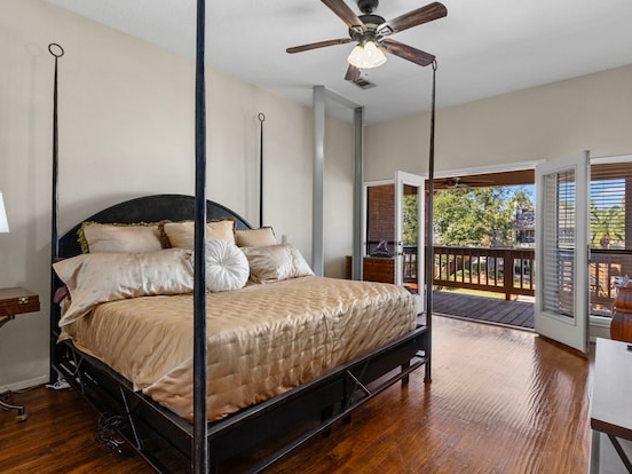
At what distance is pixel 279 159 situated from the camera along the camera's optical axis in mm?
4600

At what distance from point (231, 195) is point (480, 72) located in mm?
3016

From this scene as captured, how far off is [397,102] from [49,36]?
3718 mm

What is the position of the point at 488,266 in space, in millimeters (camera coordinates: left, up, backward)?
(-3107, -525, -6460)

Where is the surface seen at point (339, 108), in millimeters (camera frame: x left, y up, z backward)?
(-333, 1812, -5070)

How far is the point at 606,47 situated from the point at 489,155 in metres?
1.54

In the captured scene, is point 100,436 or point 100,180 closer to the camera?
point 100,436

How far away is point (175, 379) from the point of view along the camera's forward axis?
1.46m

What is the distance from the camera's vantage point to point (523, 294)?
19.9ft

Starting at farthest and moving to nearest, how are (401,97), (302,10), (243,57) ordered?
1. (401,97)
2. (243,57)
3. (302,10)

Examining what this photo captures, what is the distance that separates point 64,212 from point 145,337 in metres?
1.76

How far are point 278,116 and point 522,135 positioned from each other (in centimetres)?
298

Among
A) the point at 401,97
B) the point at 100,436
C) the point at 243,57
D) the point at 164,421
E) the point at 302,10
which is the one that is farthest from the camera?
the point at 401,97

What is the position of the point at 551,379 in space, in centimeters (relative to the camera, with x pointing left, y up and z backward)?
(-186, -113, -283)

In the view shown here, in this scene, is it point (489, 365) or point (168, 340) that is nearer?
point (168, 340)

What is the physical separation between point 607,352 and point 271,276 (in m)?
2.28

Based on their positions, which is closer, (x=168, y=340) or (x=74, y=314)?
(x=168, y=340)

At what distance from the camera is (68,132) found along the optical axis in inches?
112

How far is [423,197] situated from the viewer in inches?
202

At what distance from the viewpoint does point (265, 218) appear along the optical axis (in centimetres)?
442

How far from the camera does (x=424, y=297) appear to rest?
5.22 meters

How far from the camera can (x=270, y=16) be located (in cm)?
289

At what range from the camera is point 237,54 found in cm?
354
